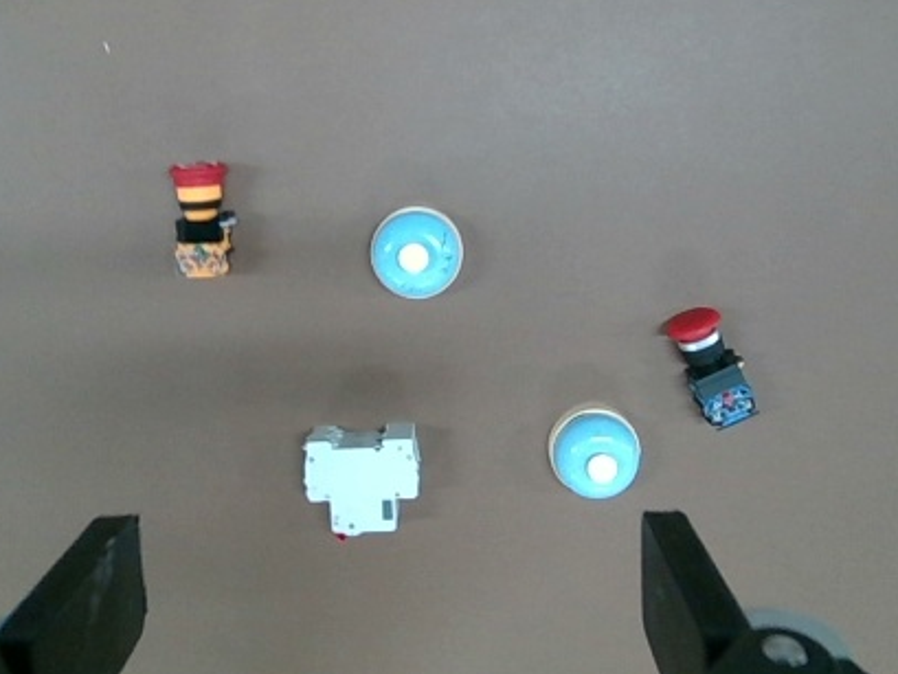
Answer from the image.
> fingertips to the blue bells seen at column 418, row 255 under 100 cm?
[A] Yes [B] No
[A]
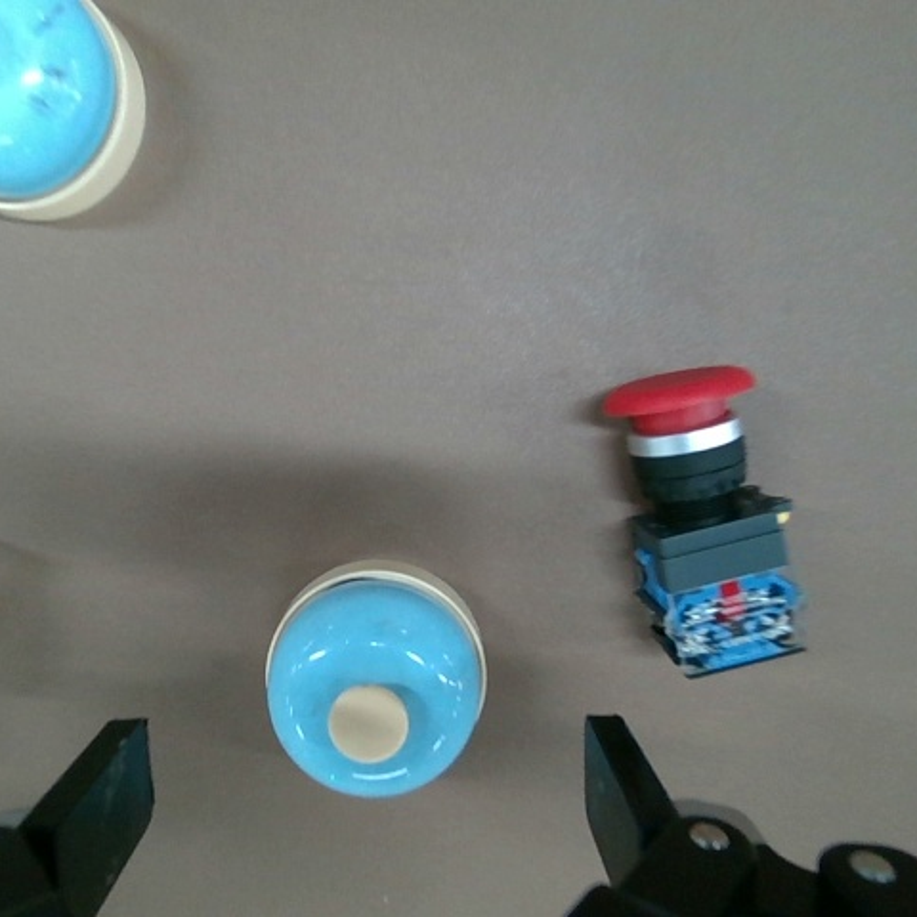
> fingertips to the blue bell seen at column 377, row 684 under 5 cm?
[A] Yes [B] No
[A]
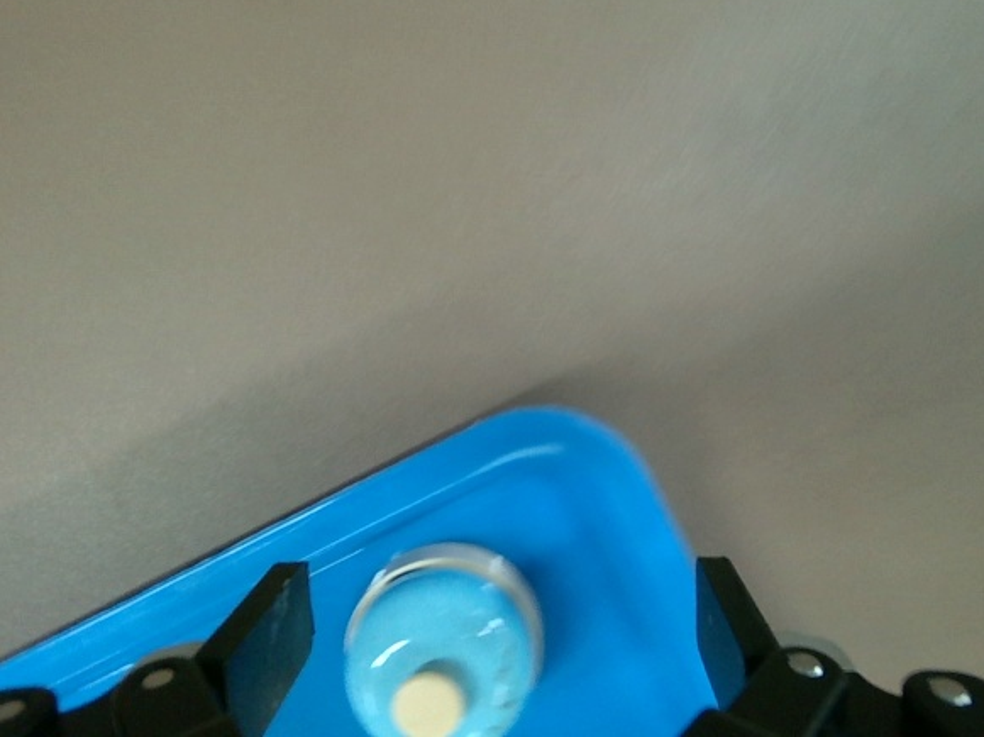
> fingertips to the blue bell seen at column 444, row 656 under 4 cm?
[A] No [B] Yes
[A]
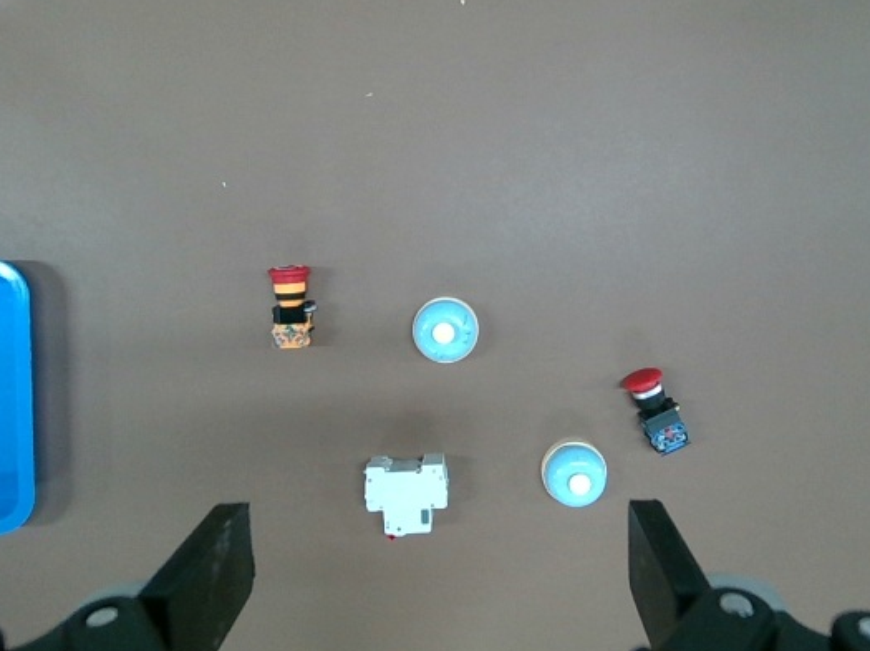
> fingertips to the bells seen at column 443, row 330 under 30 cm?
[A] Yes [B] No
[B]
